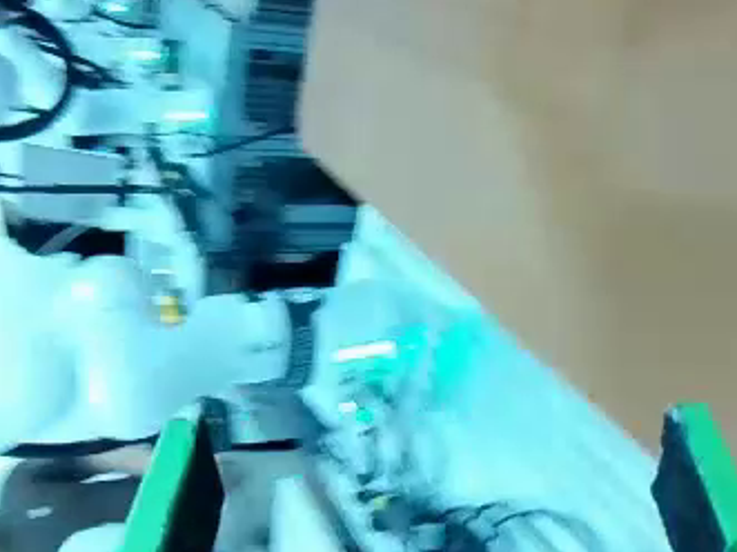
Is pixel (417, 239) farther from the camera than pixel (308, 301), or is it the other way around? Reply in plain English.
Between pixel (417, 239) and pixel (308, 301), the greater distance from the camera belongs to pixel (308, 301).
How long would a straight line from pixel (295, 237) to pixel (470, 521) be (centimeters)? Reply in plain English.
The distance separating pixel (295, 237) and pixel (470, 521) is roughly 155.8 cm.
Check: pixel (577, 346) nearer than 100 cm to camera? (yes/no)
Yes
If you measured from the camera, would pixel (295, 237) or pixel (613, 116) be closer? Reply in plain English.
Comparing pixel (295, 237) and pixel (613, 116), the smaller distance from the camera belongs to pixel (613, 116).
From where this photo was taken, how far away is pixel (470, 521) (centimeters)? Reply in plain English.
The distance from the camera to pixel (470, 521) is 86.7 cm.
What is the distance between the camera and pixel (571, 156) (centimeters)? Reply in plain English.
The distance from the camera to pixel (571, 156) is 58.4 cm.
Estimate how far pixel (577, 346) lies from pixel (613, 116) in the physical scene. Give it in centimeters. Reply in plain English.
The Euclidean distance from pixel (613, 116) to pixel (577, 346) measures 16.9 cm.
